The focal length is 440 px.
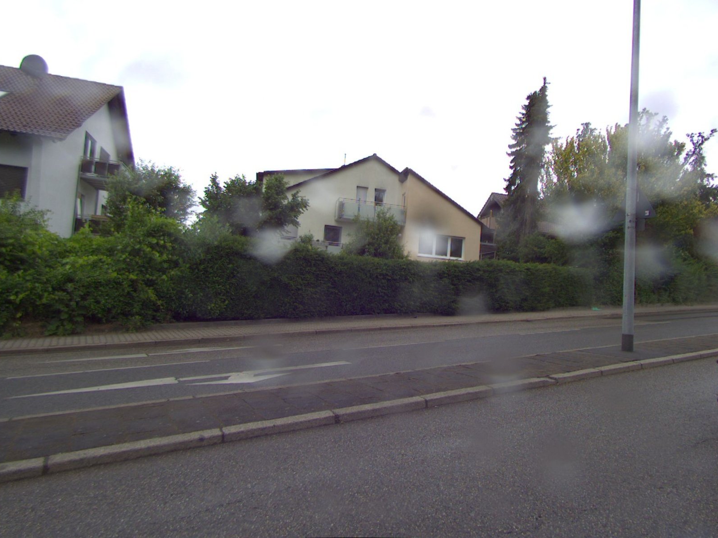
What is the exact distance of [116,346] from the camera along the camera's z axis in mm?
10225

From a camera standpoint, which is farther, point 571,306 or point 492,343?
point 571,306

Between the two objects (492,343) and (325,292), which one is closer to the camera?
(492,343)

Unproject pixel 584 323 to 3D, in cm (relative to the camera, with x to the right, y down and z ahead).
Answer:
(781, 181, 1537)

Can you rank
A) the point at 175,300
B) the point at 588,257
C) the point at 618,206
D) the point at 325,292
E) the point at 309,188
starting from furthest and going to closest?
the point at 309,188 > the point at 588,257 > the point at 325,292 > the point at 175,300 > the point at 618,206

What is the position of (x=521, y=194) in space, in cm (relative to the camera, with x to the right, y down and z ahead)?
(1186, -520, 3229)

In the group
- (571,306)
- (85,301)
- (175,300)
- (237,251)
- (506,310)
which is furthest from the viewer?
(571,306)

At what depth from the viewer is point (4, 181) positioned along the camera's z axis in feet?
59.7

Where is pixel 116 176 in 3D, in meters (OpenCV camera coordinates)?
(-8.52, -3.12, 15.46)

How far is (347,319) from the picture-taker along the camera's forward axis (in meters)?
15.2

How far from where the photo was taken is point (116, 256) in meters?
12.4

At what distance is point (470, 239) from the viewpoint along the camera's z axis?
29.7 m

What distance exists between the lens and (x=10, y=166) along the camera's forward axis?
1826 cm

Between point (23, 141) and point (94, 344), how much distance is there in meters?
13.1

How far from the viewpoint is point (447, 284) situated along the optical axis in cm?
1844

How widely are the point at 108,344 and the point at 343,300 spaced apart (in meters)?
7.79

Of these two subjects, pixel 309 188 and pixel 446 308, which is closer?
pixel 446 308

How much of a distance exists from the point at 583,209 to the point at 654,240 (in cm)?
569

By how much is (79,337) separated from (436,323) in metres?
10.6

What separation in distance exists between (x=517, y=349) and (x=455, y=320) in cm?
689

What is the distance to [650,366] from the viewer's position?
7.63 meters

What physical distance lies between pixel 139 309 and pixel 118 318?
56 centimetres

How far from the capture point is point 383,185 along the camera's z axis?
98.4 feet
